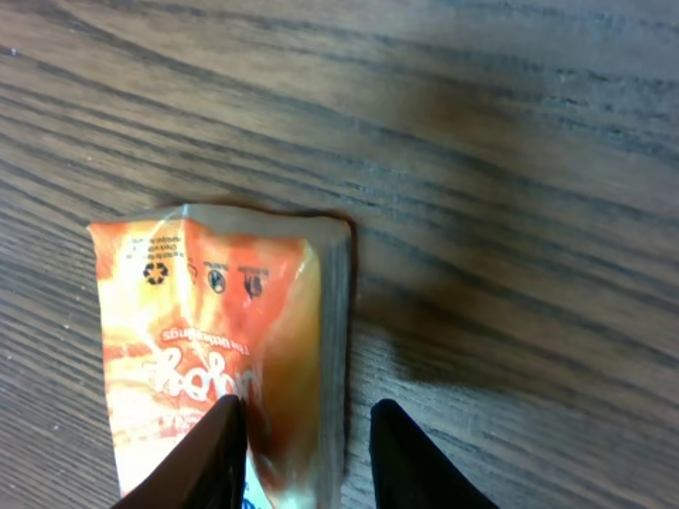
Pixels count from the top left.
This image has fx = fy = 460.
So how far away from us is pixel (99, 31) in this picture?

I'd estimate 106 mm.

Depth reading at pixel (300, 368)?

I'd estimate 92 mm.

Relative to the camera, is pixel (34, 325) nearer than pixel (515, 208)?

no

